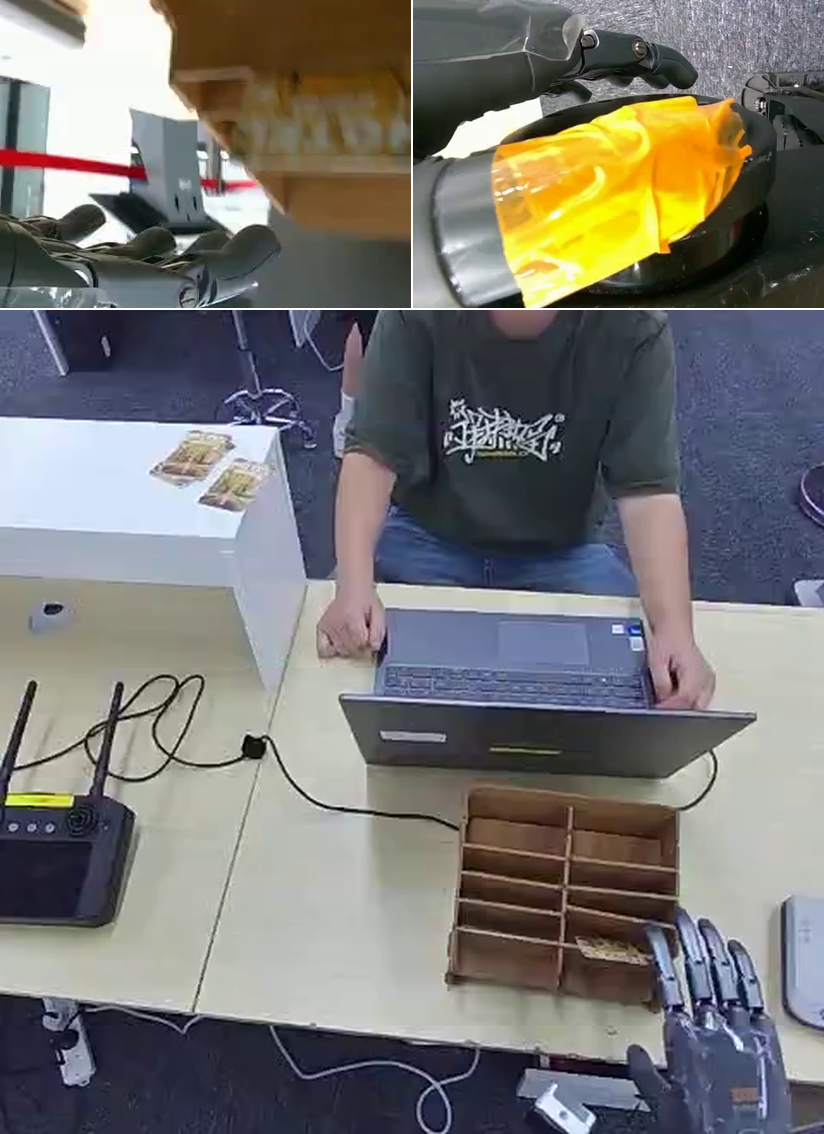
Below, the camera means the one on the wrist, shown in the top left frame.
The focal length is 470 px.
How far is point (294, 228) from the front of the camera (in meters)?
0.328

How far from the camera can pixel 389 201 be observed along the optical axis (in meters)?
0.252

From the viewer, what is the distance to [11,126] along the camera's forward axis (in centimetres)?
355.9

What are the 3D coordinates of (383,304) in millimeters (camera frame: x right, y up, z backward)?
(102, -87, -288)

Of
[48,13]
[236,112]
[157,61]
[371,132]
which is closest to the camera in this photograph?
[371,132]

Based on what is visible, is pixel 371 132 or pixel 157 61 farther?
pixel 157 61

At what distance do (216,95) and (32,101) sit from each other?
11.386 ft

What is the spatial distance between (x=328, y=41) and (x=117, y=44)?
0.881ft

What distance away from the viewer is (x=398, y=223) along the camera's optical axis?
0.813 feet

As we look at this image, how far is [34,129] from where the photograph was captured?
3.388m

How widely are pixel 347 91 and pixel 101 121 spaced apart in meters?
3.612

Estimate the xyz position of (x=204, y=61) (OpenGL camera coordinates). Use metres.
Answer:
(-0.001, 0.033, -0.165)

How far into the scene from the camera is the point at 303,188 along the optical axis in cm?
27.2

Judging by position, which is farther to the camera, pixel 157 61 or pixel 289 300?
pixel 157 61

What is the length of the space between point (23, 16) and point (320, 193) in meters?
0.199

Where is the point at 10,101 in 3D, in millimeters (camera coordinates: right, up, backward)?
(-1549, 411, -3564)

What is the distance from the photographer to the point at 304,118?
0.453 ft

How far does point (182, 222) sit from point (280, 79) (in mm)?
1454

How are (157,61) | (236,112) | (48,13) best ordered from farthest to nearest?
(157,61) > (48,13) > (236,112)

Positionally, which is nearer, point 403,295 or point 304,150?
point 304,150

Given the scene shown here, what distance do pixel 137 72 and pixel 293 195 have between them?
25.5cm

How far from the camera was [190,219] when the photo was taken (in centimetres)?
161.1

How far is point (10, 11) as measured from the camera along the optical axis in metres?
0.254
